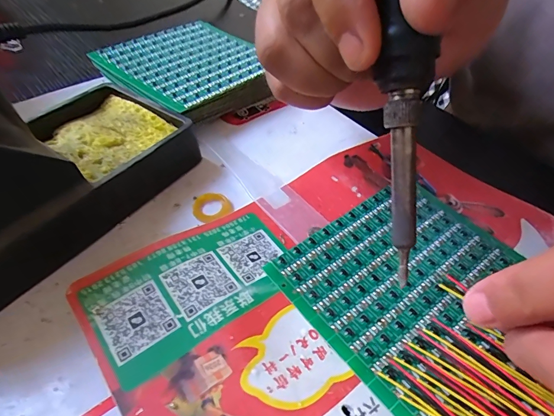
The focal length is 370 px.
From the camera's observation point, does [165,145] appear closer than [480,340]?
No

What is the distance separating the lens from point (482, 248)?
16.2 cm

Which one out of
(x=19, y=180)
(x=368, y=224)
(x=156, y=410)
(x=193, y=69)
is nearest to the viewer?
(x=156, y=410)

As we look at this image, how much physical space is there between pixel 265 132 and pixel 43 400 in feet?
0.563

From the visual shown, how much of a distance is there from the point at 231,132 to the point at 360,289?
0.435 feet

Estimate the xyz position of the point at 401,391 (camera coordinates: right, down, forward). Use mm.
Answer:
(42, 62, 120)

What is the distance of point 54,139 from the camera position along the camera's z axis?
0.653ft

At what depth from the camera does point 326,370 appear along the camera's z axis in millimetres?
127

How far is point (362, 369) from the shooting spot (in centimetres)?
12.6

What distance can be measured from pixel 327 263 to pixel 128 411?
0.090 metres

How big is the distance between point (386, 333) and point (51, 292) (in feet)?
0.447

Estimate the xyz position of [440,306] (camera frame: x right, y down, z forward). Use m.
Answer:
(0.065, 0.040, 0.142)

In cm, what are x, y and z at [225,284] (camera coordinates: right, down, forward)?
(-2.1, 3.1, 14.7)

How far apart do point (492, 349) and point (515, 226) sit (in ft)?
0.233

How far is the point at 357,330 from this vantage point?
13.6 cm

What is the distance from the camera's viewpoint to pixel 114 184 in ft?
0.552

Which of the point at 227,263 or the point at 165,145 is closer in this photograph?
the point at 227,263

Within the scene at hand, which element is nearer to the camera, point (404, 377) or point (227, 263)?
point (404, 377)

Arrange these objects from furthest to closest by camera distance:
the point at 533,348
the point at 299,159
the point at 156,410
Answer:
1. the point at 299,159
2. the point at 156,410
3. the point at 533,348

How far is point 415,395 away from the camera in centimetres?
11.9

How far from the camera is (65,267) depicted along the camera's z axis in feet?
0.527

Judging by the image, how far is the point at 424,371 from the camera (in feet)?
0.408

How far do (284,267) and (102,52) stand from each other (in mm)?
201
